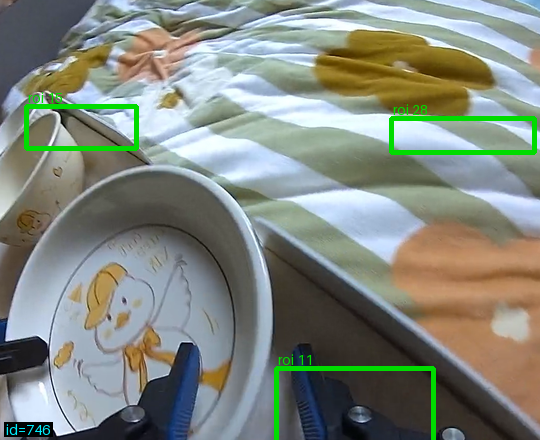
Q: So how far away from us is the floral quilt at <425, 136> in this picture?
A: ~0.349 metres
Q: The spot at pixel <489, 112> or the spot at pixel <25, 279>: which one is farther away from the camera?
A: the spot at pixel <489, 112>
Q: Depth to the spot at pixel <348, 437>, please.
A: ~0.065 metres
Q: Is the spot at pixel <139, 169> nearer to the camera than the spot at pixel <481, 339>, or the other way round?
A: the spot at pixel <139, 169>
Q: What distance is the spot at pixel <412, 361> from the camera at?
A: ~0.102 metres
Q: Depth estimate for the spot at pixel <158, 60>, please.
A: ~0.691 metres
